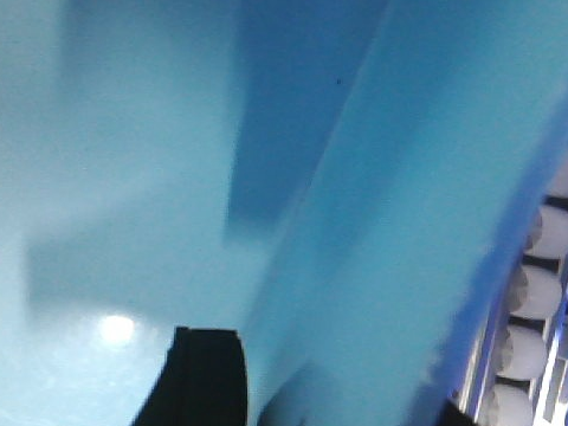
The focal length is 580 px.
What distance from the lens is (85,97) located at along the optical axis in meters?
0.137

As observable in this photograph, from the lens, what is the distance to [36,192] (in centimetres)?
14.0

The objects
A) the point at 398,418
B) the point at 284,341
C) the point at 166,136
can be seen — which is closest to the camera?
the point at 398,418

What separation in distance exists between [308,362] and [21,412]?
9.5cm

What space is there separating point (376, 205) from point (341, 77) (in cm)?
5.6

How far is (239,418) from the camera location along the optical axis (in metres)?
0.083

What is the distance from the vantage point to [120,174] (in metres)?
0.143

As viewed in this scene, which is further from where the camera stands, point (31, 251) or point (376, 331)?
point (31, 251)

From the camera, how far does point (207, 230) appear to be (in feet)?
0.492

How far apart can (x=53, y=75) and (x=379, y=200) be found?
0.082 m

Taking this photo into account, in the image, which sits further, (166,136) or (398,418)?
(166,136)

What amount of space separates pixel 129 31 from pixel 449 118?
82 millimetres

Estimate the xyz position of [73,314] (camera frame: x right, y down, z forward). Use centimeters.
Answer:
(-5.3, 2.6, 15.0)

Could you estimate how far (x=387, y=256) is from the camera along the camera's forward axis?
0.272 feet

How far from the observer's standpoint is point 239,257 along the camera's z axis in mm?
153

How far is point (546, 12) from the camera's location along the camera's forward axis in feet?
0.217

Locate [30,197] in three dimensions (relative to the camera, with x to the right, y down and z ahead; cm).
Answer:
(-6.0, -0.4, 14.0)

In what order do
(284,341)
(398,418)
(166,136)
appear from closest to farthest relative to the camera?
(398,418)
(284,341)
(166,136)

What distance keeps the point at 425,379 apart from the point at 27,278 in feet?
0.372

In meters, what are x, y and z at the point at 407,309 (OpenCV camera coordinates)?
(0.015, 0.011, 0.069)

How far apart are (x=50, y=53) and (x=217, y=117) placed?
4.0cm

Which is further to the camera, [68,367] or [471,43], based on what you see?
[68,367]

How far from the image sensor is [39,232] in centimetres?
14.3
